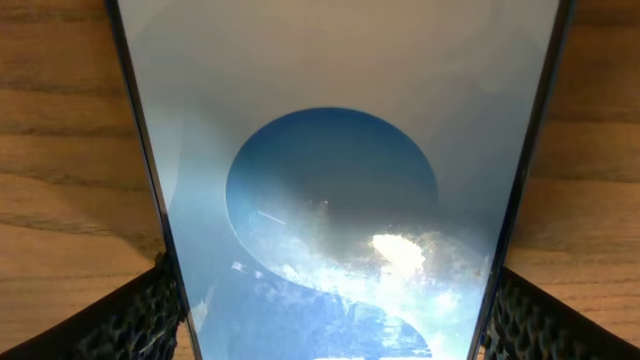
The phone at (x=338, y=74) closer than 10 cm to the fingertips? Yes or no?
Yes.
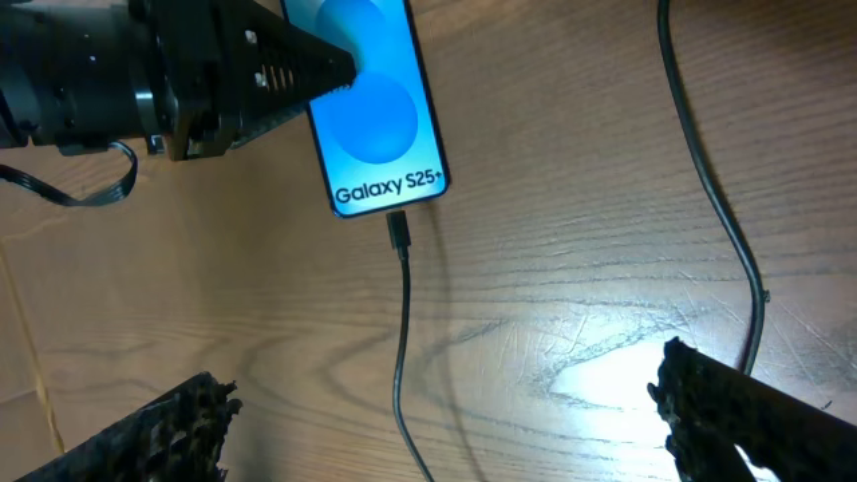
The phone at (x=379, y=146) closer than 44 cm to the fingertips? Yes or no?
Yes.
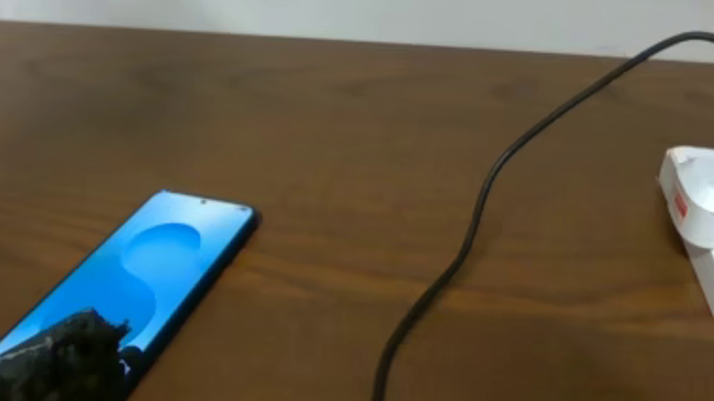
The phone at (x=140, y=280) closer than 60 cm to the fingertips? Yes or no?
Yes.
